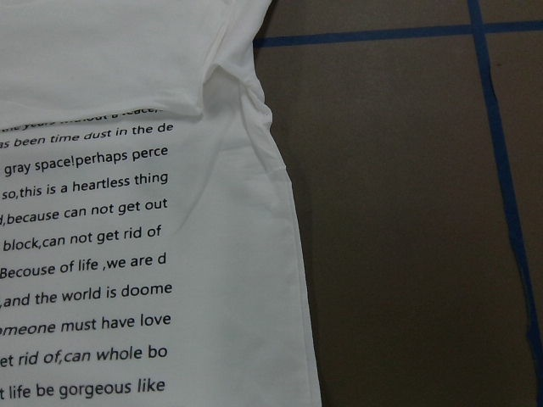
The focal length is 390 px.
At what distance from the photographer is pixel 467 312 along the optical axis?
0.275 metres

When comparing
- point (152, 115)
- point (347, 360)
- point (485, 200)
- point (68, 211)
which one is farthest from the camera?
point (152, 115)

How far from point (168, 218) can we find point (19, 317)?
5.26 inches

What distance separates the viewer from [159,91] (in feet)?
1.126

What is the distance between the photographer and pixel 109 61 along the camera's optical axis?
1.164ft

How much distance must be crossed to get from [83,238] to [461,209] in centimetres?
29.4

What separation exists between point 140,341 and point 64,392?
0.203 ft

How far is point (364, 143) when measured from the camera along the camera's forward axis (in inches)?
12.57

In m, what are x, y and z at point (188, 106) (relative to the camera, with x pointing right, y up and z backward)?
(-0.072, 0.083, -0.338)

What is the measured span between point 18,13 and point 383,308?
1.413 feet

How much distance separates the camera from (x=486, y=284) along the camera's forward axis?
280 mm

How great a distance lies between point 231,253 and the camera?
0.298 metres

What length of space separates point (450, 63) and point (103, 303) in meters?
0.341

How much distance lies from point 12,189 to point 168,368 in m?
0.199

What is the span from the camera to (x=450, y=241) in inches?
11.43

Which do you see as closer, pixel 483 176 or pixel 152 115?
pixel 483 176

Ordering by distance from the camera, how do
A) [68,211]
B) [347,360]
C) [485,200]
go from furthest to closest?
[68,211]
[485,200]
[347,360]

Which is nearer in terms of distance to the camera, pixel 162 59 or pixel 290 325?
pixel 290 325

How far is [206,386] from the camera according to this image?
27.3cm

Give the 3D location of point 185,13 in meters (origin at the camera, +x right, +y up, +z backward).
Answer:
(-0.081, 0.176, -0.365)

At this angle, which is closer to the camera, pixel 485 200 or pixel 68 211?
pixel 485 200

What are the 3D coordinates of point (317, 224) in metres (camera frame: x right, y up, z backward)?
(0.035, -0.017, -0.303)

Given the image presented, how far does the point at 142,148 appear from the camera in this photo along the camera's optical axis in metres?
0.328
